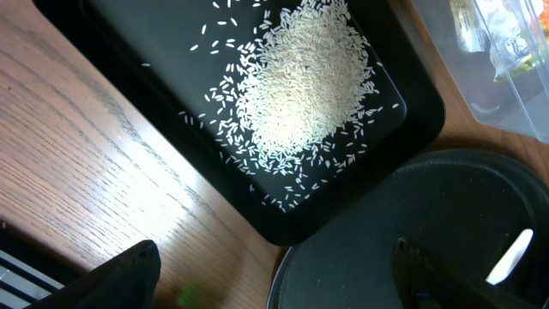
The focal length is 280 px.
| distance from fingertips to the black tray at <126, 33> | 21.1 cm. |
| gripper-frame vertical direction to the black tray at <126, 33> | Up. |
